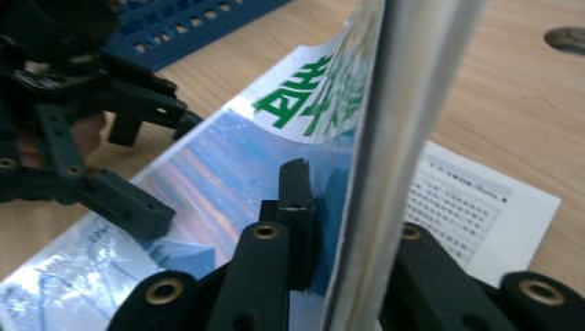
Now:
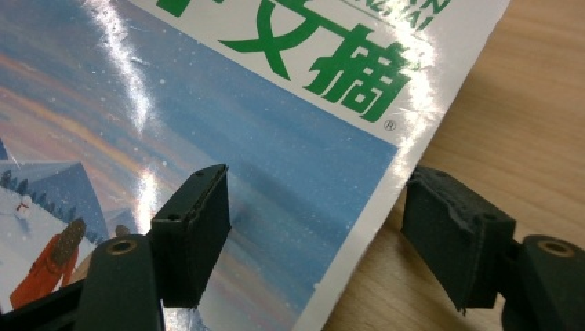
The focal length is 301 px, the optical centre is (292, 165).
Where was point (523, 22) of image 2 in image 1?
[529, 169]
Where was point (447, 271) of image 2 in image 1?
on the gripper
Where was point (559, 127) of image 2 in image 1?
[547, 269]
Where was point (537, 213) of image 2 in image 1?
out of view
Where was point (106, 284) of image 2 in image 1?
on the gripper
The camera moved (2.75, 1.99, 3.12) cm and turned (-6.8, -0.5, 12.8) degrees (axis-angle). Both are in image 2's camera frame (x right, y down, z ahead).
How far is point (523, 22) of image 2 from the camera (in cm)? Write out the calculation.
Match in image 1: (529, 169)
Lens distortion: small
Corrected for the turn = (529, 169) rotated by (6.8, 0.5, -12.8) degrees = (528, 79)
Disparity in y = 79 - 22 = 57 px
Pixels from centre = 79 - 165 = -86 px
Depth = (focal length * move down - pixels from centre * move ahead) / disparity = (301 * 1.99 - (-86) * 3.12) / 57 = (598.99 - (-268.32)) / 57 = 867.31 / 57 = 15.2 cm
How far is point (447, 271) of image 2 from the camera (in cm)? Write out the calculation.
Match in image 1: it moves with the camera, so can't triangulate
Estimated depth ~ 7.2 cm
